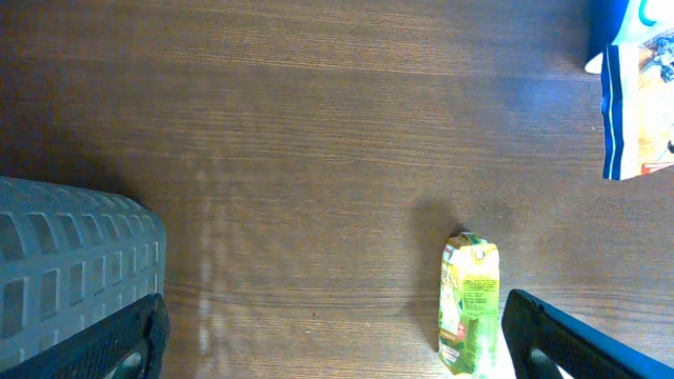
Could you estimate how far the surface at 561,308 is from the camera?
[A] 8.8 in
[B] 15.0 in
[B] 15.0 in
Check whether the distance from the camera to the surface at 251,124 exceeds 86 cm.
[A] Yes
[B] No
[B] No
